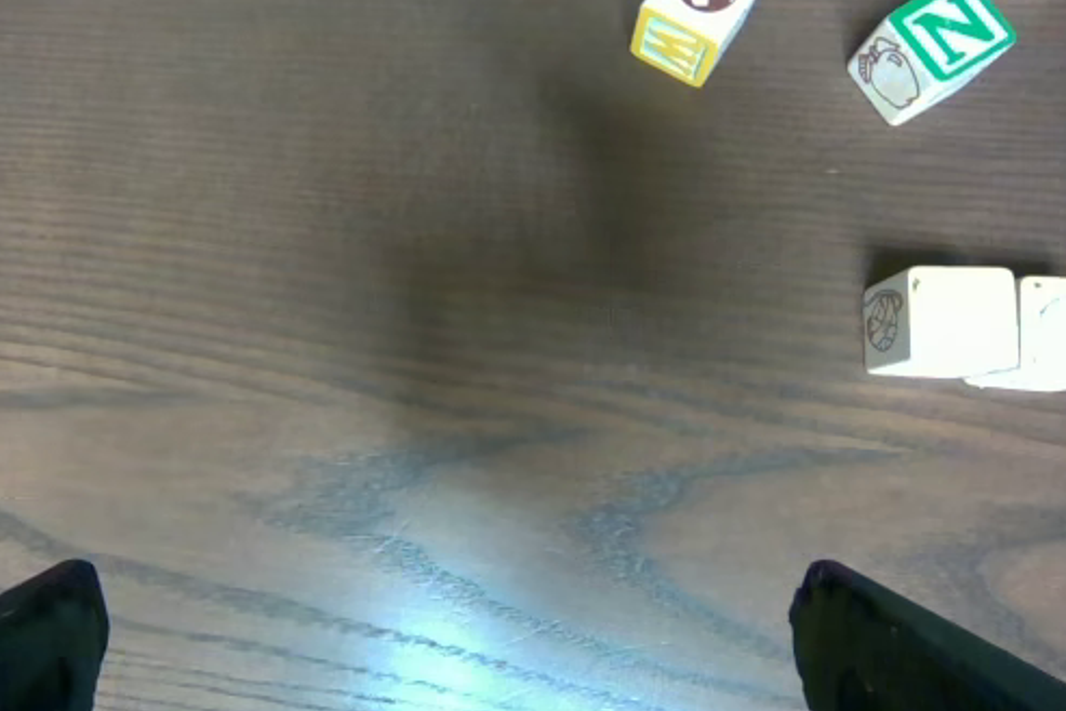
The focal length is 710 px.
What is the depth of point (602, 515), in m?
0.240
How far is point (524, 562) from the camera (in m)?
0.241
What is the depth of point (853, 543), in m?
0.230
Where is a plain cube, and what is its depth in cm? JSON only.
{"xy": [939, 310], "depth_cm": 20.7}
